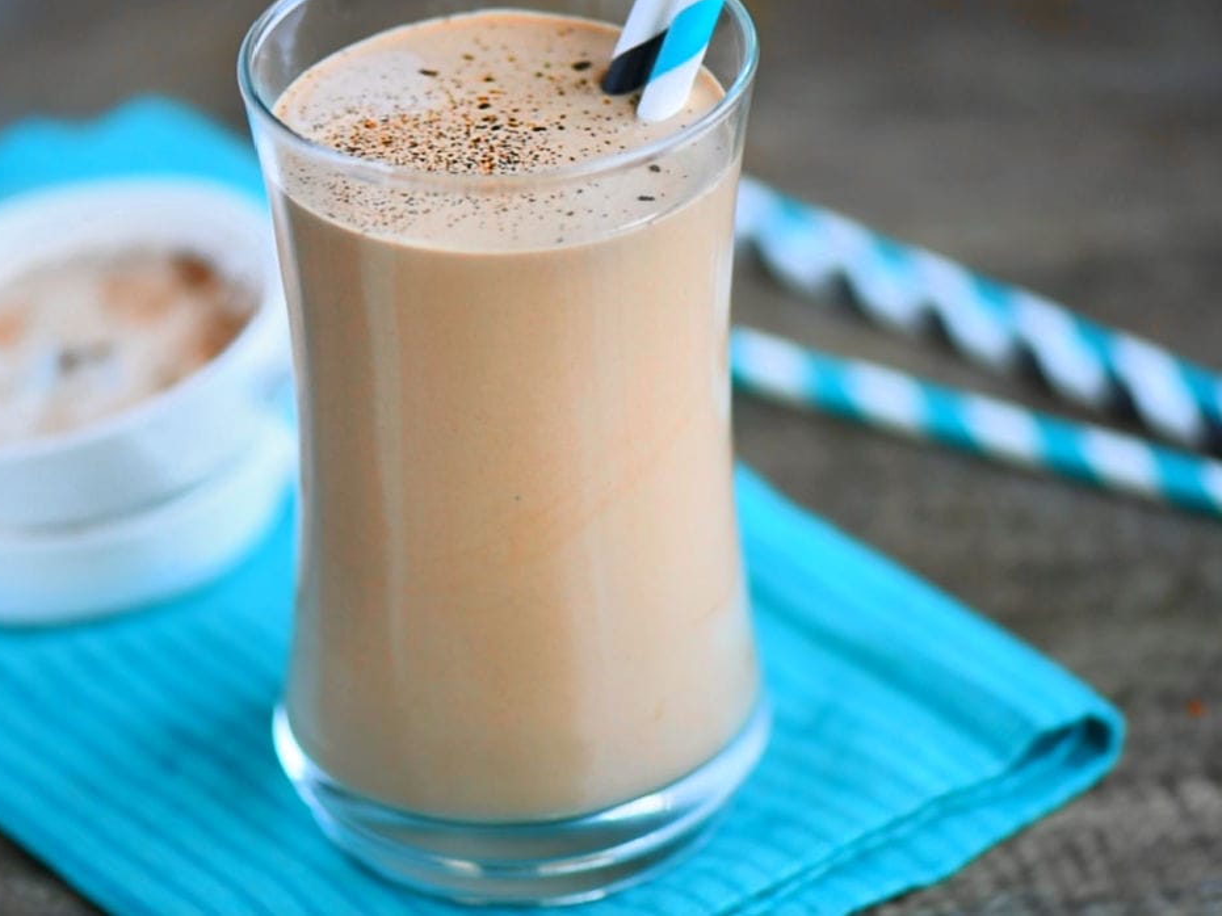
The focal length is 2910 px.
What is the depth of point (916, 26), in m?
0.604
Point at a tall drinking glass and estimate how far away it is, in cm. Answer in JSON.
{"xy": [507, 459], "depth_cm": 38.2}
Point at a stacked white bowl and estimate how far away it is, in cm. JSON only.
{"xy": [50, 484], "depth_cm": 46.1}
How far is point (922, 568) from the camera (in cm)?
46.6
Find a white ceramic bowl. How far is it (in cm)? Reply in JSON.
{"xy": [12, 558], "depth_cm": 46.3}
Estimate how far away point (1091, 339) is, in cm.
49.6
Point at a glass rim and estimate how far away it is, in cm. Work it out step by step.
Location: (479, 180)
Edges: (238, 57), (752, 75)
Span in the image = sqrt((752 - 238)^2 + (75 - 57)^2) = 514 px
Actual span ≈ 6.6 cm
Depth = focal length * actual span / span in the image = 2910 * 6.6 / 514 = 37.4 cm
